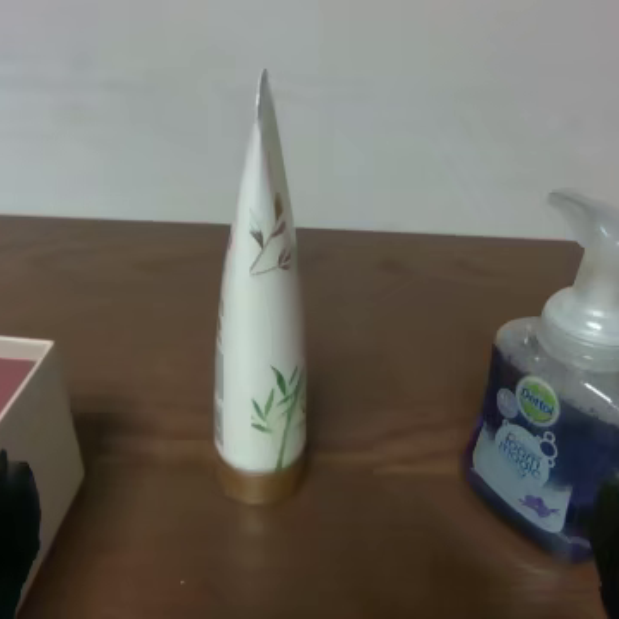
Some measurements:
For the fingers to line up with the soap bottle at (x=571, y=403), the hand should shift 11.1 centimeters to the right.
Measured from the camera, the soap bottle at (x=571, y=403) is 24.1 centimeters away.
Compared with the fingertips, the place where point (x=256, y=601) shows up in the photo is lower.
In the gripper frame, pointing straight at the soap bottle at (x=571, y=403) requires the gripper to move down.
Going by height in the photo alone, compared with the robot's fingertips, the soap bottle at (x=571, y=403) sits higher.
